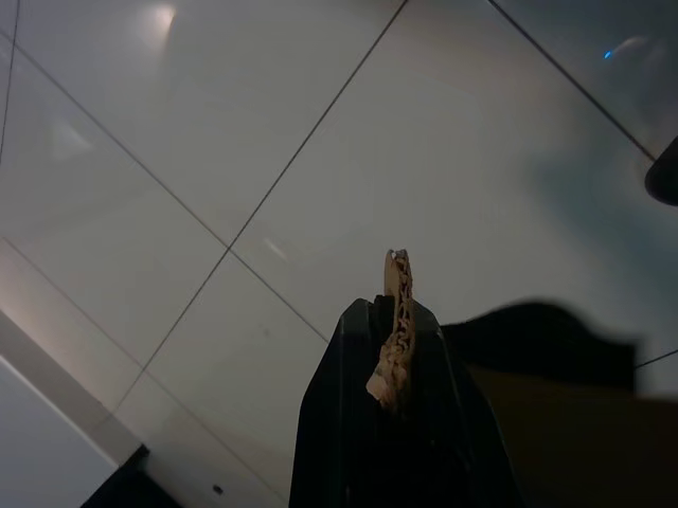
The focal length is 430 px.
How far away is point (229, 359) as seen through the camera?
36.27 inches

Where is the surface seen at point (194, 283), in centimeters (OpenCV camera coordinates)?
(-30.0, 6.7, 86.9)

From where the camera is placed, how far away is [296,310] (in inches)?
31.81

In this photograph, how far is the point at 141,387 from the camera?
3.639ft

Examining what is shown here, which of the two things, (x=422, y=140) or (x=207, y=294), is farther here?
(x=207, y=294)

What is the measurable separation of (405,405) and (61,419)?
1.395 meters

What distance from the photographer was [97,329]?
1.056 metres

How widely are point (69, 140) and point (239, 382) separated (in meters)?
0.599

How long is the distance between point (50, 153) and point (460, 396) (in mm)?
1016

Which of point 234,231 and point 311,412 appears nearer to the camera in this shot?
point 311,412

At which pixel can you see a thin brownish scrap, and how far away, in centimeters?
(399,339), 7.7 centimeters

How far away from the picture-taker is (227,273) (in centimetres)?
83.1

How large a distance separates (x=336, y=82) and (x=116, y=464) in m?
1.190

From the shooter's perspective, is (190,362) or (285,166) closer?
(285,166)

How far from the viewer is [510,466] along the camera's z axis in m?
0.063

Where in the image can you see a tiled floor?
(192, 159)

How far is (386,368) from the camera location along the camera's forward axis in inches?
2.84

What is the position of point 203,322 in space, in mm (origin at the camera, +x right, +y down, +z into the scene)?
(-292, 152, 904)

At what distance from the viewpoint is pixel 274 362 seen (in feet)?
2.872
